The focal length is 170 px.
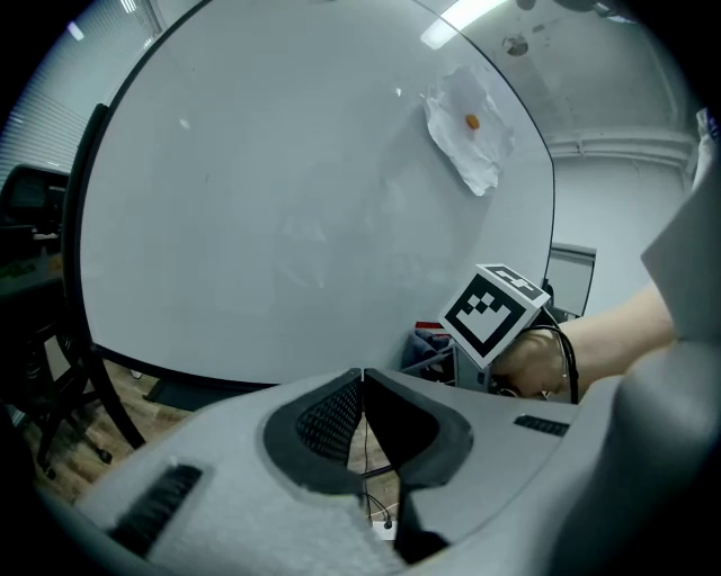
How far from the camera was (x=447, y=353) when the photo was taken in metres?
0.163

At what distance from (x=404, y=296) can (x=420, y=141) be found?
0.216m

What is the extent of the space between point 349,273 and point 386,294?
0.058 metres

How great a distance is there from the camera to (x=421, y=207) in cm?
20.4

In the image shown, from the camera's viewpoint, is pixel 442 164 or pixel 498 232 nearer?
pixel 442 164

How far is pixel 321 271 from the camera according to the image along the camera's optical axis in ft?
0.590

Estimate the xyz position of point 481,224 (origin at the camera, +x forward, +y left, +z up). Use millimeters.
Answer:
(256, -216, 115)

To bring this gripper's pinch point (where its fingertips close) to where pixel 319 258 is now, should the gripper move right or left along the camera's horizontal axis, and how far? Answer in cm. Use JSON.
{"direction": "left", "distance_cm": 5.1}

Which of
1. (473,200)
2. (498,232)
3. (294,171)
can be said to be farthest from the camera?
(498,232)

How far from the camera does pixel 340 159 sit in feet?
0.507

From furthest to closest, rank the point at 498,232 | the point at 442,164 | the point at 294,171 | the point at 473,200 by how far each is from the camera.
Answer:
1. the point at 498,232
2. the point at 473,200
3. the point at 442,164
4. the point at 294,171

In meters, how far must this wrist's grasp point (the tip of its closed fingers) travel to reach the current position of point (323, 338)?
0.105

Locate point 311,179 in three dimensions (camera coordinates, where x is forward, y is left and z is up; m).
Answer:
(0.151, 0.049, 0.110)

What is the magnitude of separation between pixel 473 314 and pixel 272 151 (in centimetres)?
24.5

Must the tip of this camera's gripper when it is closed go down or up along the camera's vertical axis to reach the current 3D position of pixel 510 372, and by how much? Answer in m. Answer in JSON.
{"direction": "down", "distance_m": 0.023}

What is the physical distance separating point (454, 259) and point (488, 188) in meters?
0.157

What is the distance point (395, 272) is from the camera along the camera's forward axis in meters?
0.214

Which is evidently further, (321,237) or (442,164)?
(442,164)

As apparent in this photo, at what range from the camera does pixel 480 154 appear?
0.221 metres

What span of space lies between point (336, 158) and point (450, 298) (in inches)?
10.24

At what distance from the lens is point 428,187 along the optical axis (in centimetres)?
20.0

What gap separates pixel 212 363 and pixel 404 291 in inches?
10.34

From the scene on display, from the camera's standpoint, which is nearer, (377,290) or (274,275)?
(274,275)

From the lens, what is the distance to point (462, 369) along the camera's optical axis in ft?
0.446

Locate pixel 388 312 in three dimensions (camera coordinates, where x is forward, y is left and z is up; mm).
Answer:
(226, -37, -32)

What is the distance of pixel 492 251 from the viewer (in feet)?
0.941

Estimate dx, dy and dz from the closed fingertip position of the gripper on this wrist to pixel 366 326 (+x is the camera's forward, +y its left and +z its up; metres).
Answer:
(0.109, 0.000, 0.003)
